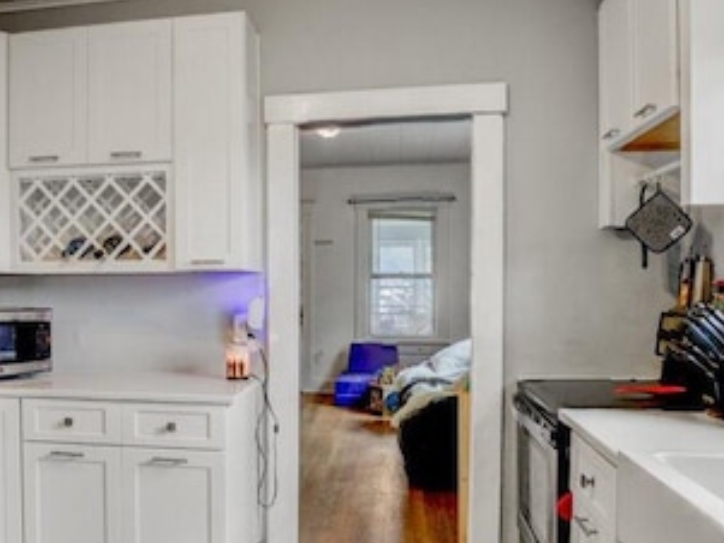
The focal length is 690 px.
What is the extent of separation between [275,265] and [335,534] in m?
1.41

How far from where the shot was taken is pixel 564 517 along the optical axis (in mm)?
2123

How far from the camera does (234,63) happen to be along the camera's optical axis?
2.70 meters

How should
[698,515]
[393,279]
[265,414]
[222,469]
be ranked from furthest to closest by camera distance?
1. [393,279]
2. [265,414]
3. [222,469]
4. [698,515]

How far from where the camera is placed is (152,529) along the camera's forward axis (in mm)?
2431

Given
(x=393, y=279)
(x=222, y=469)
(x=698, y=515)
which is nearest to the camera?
(x=698, y=515)

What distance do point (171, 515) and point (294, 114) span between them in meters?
1.70

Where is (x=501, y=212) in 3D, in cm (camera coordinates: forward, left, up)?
(295, -54, 24)

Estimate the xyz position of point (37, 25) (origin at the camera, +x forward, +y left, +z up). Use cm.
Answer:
(304, 154, 117)

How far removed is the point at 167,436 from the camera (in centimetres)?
242

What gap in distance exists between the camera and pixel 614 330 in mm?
2974

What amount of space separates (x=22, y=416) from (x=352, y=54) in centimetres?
201

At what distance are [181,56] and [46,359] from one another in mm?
1403

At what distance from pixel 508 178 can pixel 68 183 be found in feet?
6.09

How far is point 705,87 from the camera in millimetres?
2071

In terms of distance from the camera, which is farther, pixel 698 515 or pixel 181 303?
pixel 181 303

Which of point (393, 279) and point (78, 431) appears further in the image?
point (393, 279)

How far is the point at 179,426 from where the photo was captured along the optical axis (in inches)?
95.4

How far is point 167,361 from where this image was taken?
3.01 meters

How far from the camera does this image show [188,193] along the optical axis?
8.87 ft

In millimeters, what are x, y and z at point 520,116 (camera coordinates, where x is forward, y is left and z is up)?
(2971, -619, 636)

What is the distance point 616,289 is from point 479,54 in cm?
110

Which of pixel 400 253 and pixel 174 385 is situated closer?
pixel 174 385
